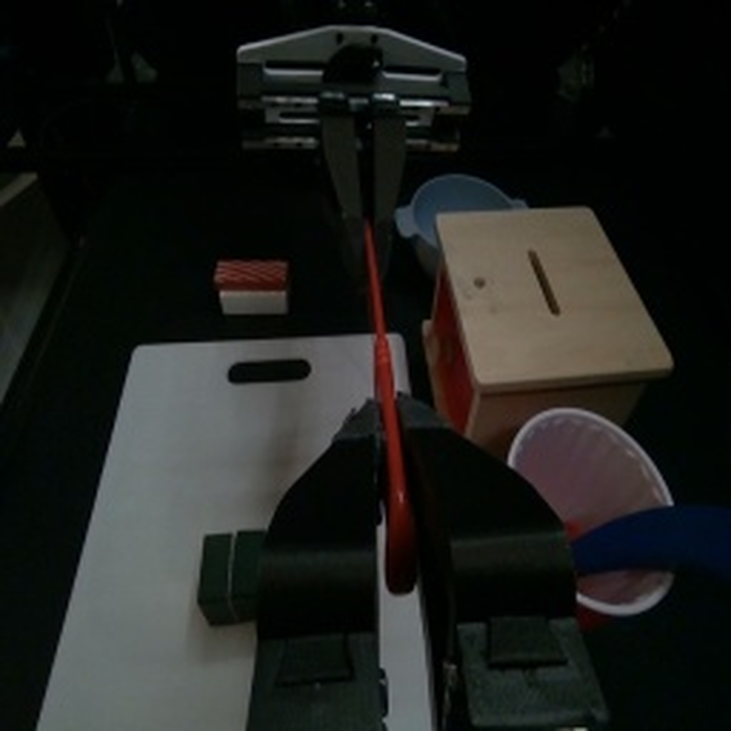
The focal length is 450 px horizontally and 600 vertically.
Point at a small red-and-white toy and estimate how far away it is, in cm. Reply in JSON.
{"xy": [252, 281], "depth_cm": 44.6}
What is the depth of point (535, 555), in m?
0.072
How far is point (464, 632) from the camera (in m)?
0.072
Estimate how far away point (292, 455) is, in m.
0.385
